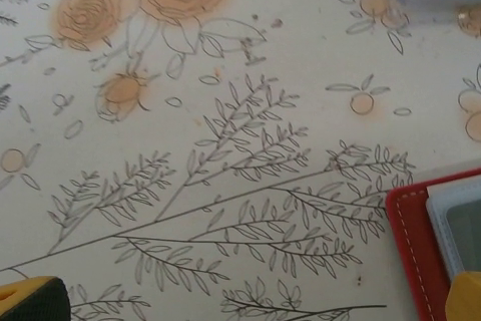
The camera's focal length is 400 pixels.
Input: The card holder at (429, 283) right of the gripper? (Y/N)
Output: Y
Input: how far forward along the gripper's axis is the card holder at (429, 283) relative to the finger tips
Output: 0.024 meters
